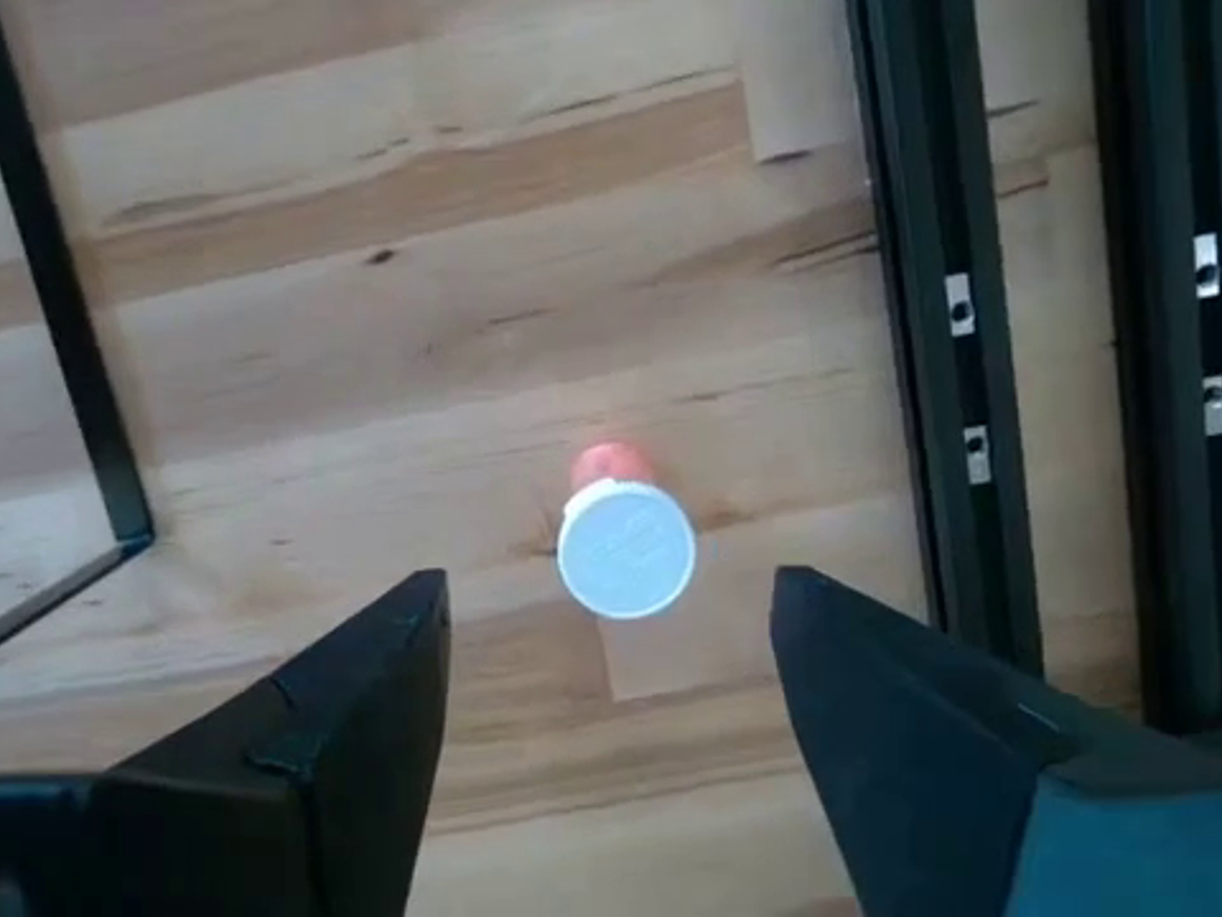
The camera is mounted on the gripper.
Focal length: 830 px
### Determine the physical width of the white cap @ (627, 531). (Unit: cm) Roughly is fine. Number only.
3

